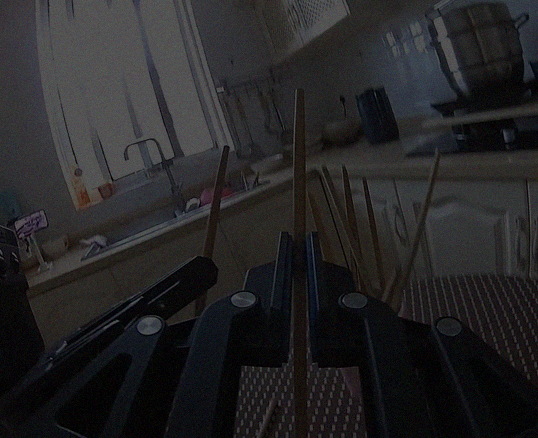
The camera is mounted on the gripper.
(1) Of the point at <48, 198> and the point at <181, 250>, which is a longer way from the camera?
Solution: point at <48, 198>
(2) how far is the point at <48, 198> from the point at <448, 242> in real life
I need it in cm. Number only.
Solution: 169.8
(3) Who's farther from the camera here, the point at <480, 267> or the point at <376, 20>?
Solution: point at <376, 20>
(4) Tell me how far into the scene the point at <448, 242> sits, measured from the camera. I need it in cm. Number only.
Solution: 70.4
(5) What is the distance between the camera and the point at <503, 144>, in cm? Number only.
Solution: 53.3
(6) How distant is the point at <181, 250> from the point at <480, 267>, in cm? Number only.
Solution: 90.3
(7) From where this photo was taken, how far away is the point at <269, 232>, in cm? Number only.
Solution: 111.5
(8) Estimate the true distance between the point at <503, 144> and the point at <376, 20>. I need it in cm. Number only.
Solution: 92.0
